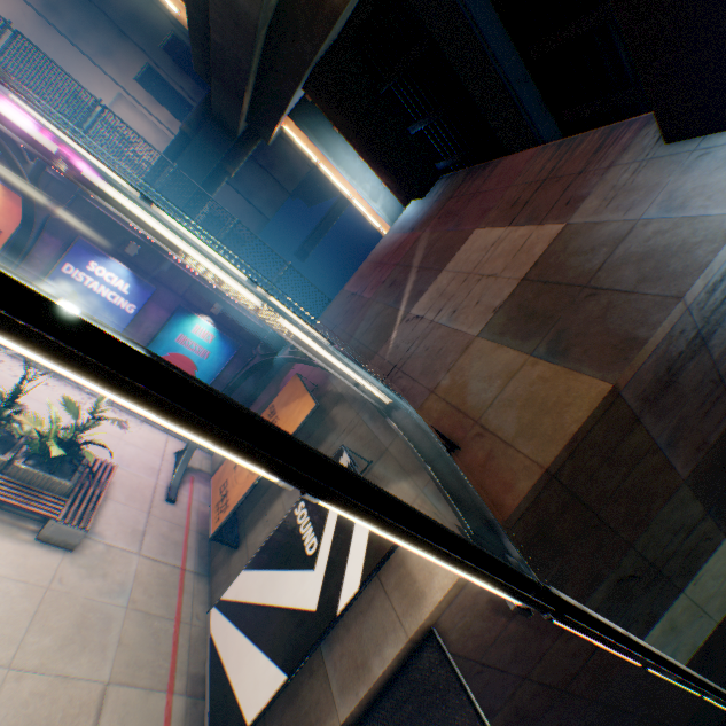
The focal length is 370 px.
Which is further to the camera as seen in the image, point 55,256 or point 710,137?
point 55,256

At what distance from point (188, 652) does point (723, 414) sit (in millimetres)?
11312

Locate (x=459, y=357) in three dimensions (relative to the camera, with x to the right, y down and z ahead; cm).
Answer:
(203, -12, 771)

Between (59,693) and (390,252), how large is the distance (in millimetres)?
13958

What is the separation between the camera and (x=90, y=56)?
2574 cm

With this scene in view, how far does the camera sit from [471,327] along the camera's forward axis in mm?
7977

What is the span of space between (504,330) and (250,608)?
6940 mm

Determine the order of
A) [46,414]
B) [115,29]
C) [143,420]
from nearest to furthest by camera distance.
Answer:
1. [46,414]
2. [143,420]
3. [115,29]

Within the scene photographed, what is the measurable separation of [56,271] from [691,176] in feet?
54.1

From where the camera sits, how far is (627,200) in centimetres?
682

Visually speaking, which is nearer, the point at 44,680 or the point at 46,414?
the point at 44,680

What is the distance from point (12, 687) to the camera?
217 inches

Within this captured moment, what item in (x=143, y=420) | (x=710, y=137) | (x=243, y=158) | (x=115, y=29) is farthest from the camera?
(x=115, y=29)

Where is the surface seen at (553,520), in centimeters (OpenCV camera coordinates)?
(284, 234, 548)

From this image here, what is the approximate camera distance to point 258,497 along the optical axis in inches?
416

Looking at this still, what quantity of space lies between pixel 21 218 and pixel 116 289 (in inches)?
121

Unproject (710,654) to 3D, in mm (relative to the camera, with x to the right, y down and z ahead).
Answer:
(9235, 7739, 9749)

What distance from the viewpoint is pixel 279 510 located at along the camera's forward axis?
9.34 meters

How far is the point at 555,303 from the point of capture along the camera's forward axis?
664 cm

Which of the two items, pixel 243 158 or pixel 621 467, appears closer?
pixel 621 467

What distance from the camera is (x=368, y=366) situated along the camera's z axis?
6.92 metres

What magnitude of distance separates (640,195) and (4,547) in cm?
1365

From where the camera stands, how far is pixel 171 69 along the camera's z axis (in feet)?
90.2
